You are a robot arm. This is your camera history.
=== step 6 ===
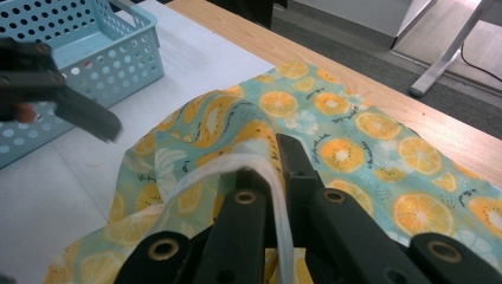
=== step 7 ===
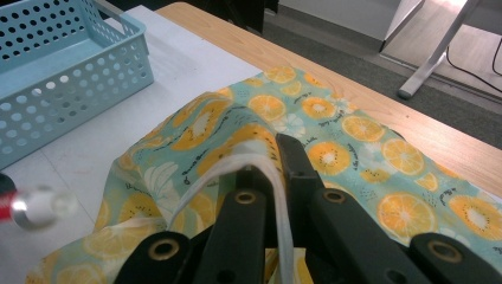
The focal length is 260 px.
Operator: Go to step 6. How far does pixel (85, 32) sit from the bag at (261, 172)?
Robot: Around 50.4 centimeters.
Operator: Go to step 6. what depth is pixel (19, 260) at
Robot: Around 23.3 centimeters.
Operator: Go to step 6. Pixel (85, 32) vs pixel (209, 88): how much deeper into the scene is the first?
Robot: Around 7.1 centimeters.
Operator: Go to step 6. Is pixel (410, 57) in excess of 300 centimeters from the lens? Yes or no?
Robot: No.
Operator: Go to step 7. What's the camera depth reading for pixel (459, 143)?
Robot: Around 34.3 centimeters.
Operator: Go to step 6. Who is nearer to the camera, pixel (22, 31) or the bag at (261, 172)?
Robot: The bag at (261, 172).
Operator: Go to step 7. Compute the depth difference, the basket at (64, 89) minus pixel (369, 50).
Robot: Around -124.4 centimeters.
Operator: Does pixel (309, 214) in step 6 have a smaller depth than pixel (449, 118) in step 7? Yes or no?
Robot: Yes.
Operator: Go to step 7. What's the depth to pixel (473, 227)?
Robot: Around 25.1 centimeters.
